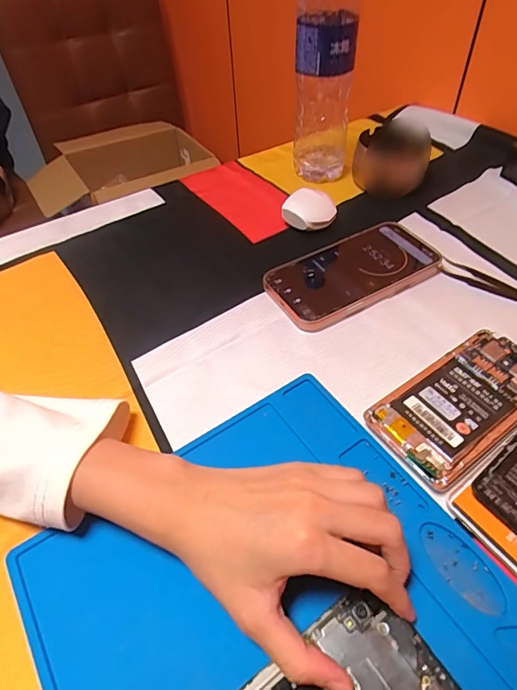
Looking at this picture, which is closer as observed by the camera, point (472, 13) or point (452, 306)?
point (452, 306)

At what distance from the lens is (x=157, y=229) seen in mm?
497

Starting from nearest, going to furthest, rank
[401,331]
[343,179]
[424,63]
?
[401,331] → [343,179] → [424,63]

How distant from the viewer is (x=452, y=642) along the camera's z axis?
23.0 cm

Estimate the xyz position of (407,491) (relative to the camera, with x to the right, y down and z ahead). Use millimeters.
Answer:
(96, 95, 284)

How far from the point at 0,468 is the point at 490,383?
0.329 metres

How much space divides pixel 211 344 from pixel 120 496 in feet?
0.501

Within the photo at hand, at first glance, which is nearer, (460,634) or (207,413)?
(460,634)

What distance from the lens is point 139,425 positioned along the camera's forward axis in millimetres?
331

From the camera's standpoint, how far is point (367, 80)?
600mm

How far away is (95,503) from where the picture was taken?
0.257 meters

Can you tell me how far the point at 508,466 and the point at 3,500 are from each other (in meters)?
0.309

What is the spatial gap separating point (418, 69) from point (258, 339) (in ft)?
1.702

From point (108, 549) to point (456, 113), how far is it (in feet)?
2.315

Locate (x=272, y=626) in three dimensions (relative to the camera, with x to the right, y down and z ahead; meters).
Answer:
(0.007, 0.137, 0.218)

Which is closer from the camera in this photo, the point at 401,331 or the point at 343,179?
the point at 401,331

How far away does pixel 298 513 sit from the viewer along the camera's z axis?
0.222 meters

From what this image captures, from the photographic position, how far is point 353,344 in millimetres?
366

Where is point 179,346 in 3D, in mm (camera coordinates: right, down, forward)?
(-65, 2, 373)

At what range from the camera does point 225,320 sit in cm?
39.3

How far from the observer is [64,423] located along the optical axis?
288 millimetres

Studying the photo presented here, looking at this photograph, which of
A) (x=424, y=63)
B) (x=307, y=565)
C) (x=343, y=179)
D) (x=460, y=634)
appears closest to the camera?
(x=307, y=565)

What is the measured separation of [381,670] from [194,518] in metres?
0.119
